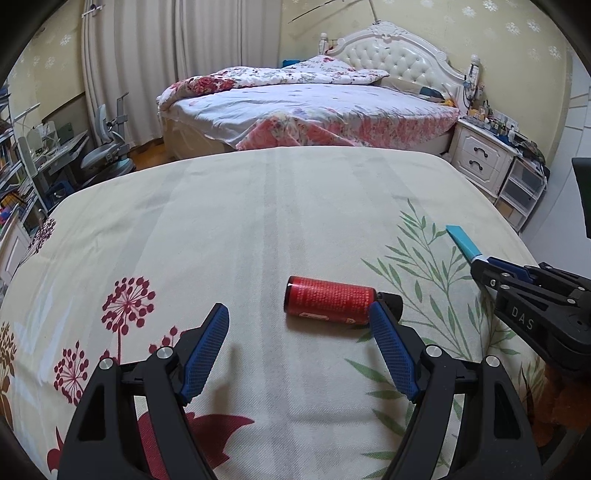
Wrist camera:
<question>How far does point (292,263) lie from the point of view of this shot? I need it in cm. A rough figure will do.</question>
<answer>Approximately 17 cm.</answer>
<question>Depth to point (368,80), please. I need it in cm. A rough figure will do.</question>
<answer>Approximately 140 cm.</answer>
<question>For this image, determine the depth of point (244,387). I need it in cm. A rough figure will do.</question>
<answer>Approximately 11 cm.</answer>
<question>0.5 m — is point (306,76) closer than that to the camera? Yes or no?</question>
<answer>No.</answer>
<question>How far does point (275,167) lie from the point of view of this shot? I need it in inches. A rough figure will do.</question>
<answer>Approximately 11 in.</answer>
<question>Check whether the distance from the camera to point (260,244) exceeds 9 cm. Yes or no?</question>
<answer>Yes.</answer>
